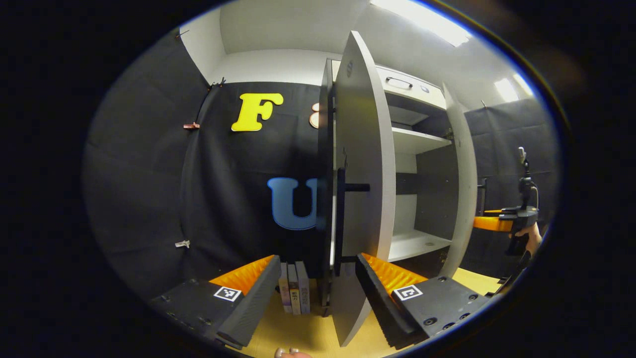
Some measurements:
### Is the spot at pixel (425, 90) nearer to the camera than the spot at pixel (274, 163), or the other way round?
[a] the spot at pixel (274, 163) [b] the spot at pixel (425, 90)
b

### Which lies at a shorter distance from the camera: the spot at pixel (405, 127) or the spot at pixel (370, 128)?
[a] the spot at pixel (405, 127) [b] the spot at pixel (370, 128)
b

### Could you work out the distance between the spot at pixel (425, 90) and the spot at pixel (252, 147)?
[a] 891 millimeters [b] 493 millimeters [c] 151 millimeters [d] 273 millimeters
a

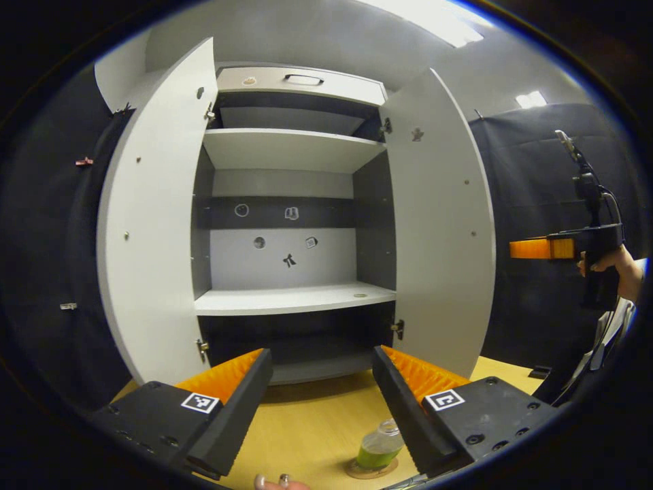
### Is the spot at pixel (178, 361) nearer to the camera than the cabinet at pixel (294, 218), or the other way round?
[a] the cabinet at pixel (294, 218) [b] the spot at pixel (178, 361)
b

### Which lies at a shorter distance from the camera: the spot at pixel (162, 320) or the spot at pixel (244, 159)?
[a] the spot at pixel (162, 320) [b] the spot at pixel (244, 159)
a

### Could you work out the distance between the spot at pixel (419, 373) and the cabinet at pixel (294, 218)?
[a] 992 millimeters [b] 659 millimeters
b

